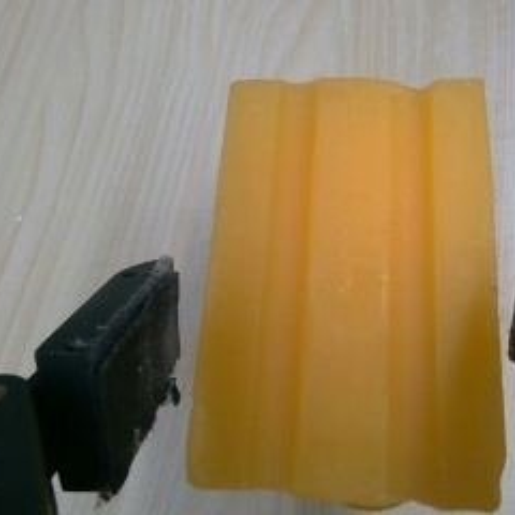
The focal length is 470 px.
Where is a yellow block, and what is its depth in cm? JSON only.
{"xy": [348, 290], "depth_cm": 11.0}
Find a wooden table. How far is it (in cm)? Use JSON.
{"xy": [11, 162], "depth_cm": 23.5}
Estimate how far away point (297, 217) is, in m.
0.12
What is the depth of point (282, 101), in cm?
13.0
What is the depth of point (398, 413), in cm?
10.1
